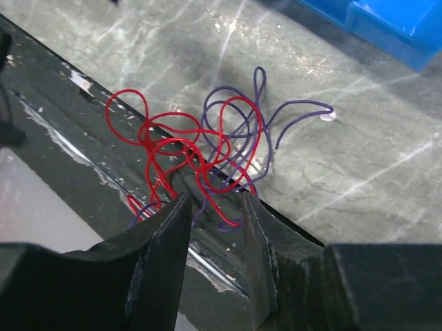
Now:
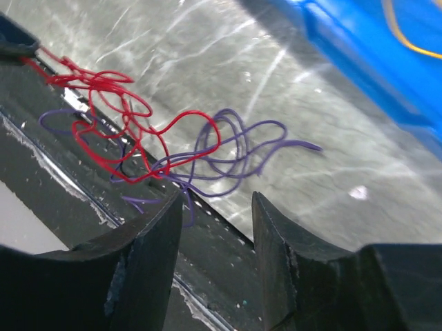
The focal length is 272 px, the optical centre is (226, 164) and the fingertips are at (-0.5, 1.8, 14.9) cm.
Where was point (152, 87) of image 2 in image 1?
[141, 54]
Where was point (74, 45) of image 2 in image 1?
[79, 34]
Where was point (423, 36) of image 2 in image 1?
out of view
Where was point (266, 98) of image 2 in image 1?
[234, 44]
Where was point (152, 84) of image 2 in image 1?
[140, 52]
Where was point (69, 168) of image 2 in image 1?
[77, 140]
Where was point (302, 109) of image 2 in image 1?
[267, 46]
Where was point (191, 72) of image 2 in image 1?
[171, 35]
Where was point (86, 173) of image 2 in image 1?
[91, 142]
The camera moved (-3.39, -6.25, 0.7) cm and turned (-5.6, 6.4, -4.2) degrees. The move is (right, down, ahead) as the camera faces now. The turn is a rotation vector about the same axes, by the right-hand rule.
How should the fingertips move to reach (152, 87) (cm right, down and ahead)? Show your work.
Match in image 1: (141, 54)
Lens distortion: small
With the camera's turn undone = (141, 54) rotated by (5.6, -6.4, 4.2) degrees = (111, 8)
Parallax in y = 8 − 87 = -79 px
Pixels from centre = 8 − 164 = -156 px
Depth = (focal length × move down − pixels from centre × move ahead) / parallax = (272 × (-6.25) − (-156) × 0.7) / (-79) = (-1700 − (-109.2)) / (-79) = -1590.8 / (-79) = 20.1 cm
Right of the camera = (x − centre x) × depth / focal length = (152 − 226) × 20.1 / 272 = -5.5 cm
Down from the camera = (y − centre y) × depth / focal length = (87 − 164) × 20.1 / 272 = -5.7 cm
From the fingertips = (right, down, depth) − fingertips = (-5.5, -5.7, 20.1) − (-0.5, 1.8, 14.9) = (-5.0, -7.5, 5.2) cm
Is that point where the fingertips would close? no
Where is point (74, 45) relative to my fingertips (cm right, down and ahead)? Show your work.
Match in image 1: (79, 34)
Lens distortion: small
With the camera's turn undone = (79, 34) rotated by (5.6, -6.4, 4.2) degrees = (39, -25)
Parallax in y = -25 − 45 = -70 px
Pixels from centre = -25 − 164 = -189 px
Depth = (focal length × move down − pixels from centre × move ahead) / parallax = (272 × (-6.25) − (-189) × 0.7) / (-70) = (-1700 − (-132.3)) / (-70) = -1567.7 / (-70) = 22.4 cm
Right of the camera ≈ -12.7 cm
Down from the camera ≈ -9.9 cm
From the fingertips = (right, down, depth) − fingertips = (-12.7, -9.9, 22.4) − (-0.5, 1.8, 14.9) = (-12.2, -11.7, 7.5) cm
Is that point where the fingertips would close? no
